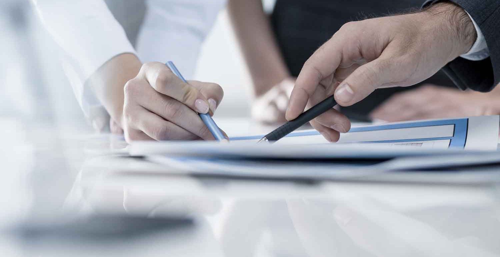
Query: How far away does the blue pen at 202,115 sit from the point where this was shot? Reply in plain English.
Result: 520 mm.
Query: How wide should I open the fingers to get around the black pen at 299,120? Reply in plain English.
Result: It's about 10 mm across.
